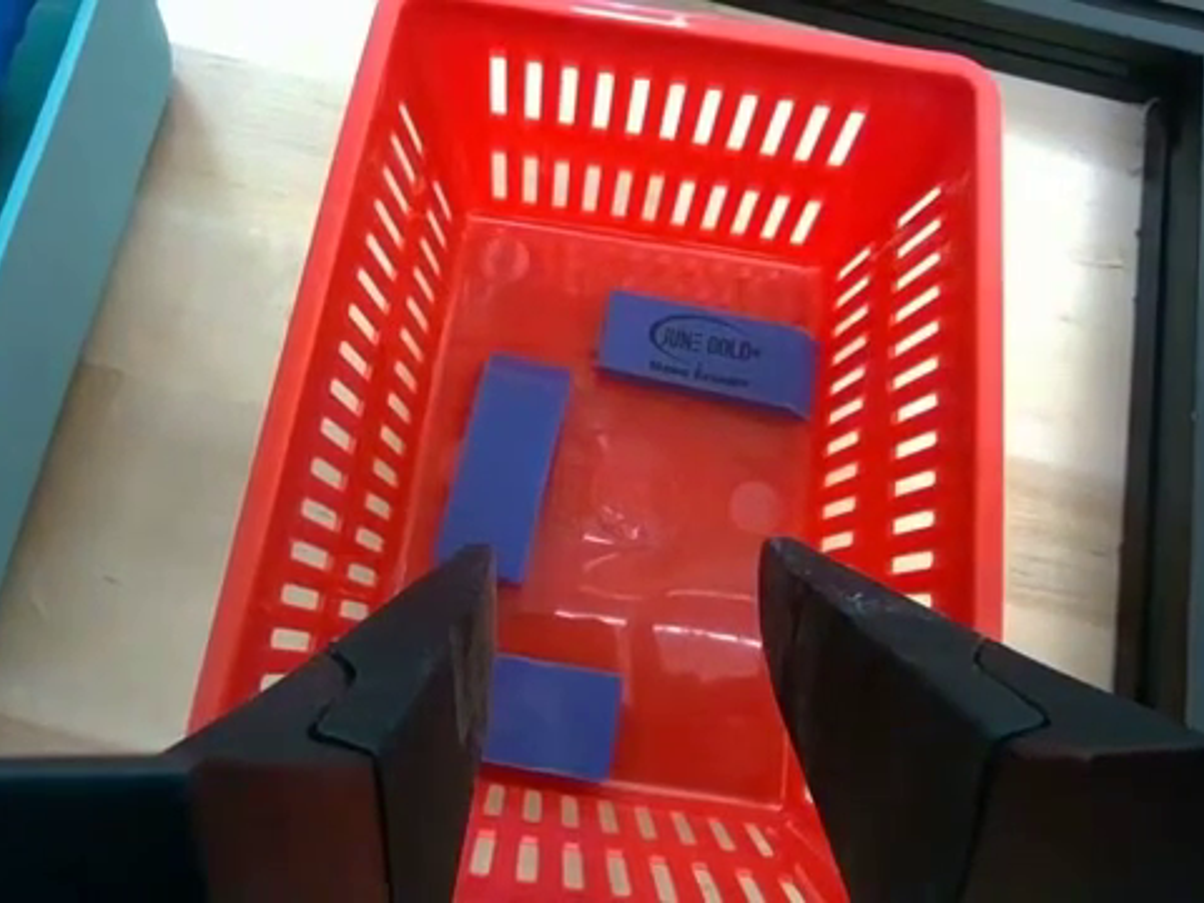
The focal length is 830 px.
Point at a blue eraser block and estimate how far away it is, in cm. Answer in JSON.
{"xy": [738, 359], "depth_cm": 18.6}
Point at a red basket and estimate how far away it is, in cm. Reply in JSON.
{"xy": [600, 149], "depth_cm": 17.7}
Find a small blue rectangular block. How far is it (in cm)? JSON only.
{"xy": [555, 701], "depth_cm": 16.6}
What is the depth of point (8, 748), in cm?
16.5
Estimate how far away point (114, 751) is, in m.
0.166
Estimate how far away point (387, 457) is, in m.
0.168
